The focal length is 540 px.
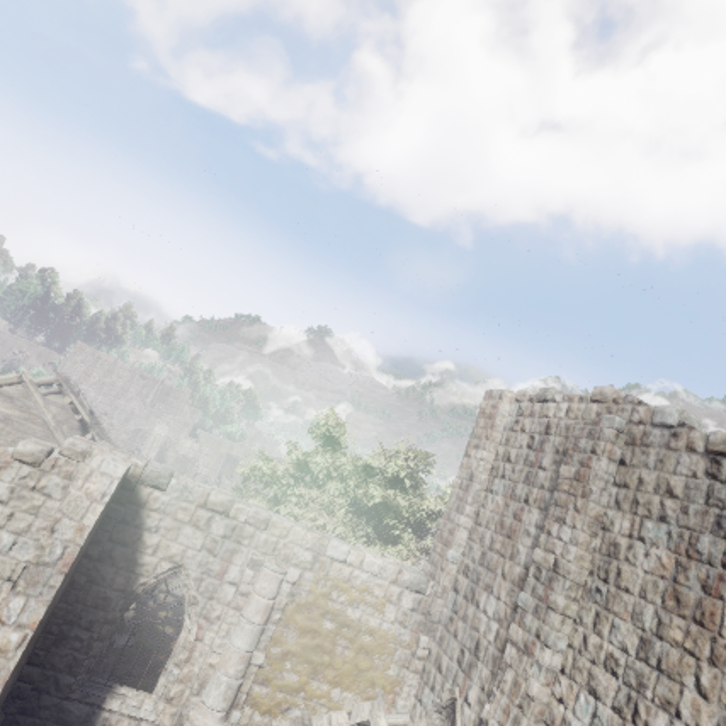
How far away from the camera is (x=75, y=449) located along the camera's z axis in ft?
44.7

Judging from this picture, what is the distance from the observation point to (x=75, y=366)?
8289 cm

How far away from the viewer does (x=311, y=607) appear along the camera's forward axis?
15114 mm

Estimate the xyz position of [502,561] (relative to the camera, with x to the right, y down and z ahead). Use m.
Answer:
(3.64, 5.05, 14.28)

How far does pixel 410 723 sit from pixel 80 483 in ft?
34.4

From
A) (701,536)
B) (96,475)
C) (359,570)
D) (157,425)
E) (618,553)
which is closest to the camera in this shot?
(701,536)

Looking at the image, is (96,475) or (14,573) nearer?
(96,475)

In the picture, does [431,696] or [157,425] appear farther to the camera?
[157,425]

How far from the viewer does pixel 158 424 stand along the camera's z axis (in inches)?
2430

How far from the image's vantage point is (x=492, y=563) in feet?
48.1

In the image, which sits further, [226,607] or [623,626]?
[226,607]

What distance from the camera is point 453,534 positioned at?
16424 millimetres

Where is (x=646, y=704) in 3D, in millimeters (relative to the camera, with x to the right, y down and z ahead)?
(4738, 5614, 9281)

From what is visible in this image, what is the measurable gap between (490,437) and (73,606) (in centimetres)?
1151

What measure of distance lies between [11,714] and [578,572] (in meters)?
12.6

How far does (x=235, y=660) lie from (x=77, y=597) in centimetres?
398

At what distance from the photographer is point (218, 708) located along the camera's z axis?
13806 millimetres

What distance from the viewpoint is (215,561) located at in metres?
14.5

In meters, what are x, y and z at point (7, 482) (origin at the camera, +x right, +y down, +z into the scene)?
(-8.06, 2.66, 13.25)

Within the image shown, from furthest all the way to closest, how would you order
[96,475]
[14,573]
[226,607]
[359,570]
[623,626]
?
[359,570], [226,607], [14,573], [96,475], [623,626]

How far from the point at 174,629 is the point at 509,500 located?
1973 cm

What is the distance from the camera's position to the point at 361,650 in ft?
50.7

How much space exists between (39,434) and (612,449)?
19702 millimetres
